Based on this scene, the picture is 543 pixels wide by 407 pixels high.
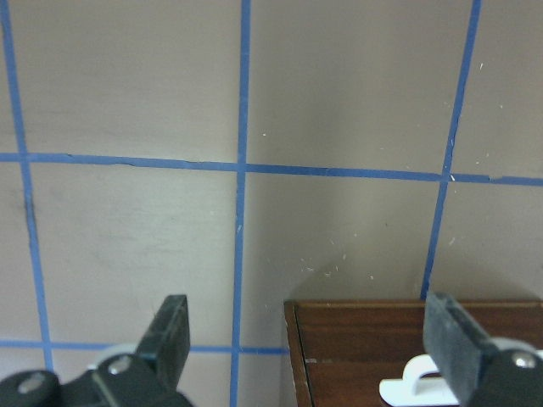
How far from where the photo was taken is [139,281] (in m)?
0.483

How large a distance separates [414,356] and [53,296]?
423 millimetres

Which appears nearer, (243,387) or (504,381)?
(504,381)

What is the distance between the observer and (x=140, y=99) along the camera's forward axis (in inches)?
16.77

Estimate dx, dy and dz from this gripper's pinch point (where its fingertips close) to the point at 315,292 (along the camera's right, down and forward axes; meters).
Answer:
(0.035, 0.074, 0.340)

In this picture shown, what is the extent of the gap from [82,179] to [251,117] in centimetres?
20.2

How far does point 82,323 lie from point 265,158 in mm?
309

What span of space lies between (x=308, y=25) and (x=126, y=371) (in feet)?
1.303

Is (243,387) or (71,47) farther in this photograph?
(243,387)

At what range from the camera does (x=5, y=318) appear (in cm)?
48.7

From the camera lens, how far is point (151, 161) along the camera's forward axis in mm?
444

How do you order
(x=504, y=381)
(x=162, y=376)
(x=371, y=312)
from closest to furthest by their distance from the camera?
(x=504, y=381) → (x=162, y=376) → (x=371, y=312)

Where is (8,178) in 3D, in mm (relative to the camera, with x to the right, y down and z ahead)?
(-300, -27, 441)

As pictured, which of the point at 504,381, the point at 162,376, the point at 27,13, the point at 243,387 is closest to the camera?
the point at 504,381

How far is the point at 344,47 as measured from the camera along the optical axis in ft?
1.386

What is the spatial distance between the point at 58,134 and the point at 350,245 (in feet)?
1.166

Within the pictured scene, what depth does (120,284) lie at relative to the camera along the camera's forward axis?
0.483m

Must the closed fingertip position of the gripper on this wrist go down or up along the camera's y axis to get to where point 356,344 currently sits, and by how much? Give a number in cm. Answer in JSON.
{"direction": "down", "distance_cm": 11.0}

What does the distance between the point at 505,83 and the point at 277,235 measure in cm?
31.0

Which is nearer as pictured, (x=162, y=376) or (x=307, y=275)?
(x=162, y=376)

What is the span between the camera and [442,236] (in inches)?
19.26

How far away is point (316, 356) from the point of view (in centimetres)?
39.5

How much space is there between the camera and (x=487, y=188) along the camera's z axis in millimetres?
476

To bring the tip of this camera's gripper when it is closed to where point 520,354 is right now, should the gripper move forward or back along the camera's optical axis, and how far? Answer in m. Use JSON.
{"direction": "back", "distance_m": 0.062}

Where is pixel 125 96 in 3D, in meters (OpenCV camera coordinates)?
(-0.164, -0.114, 0.424)

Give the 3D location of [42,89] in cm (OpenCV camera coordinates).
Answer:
(-24.8, -11.9, 41.7)

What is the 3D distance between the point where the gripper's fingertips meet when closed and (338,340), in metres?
0.288
